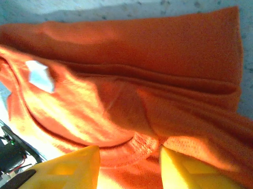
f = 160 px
Which way and how far, horizontally and vertically, to line the fingers up with the white tag at (39, 75), in cm?
6 cm left and 4 cm up.
How much farther forward along the tool axis is the white tag at (39, 75) than the fingertips, in cm?
Approximately 3 cm.
